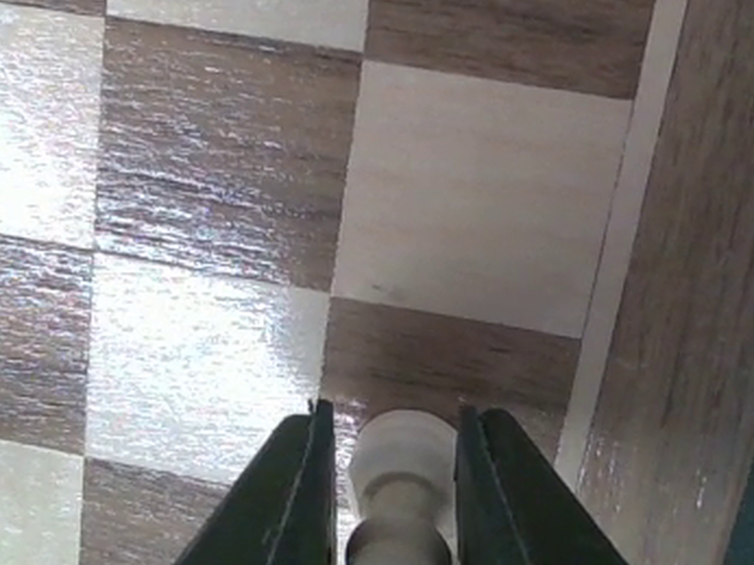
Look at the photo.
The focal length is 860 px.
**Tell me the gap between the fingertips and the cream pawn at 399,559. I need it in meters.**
0.013 m

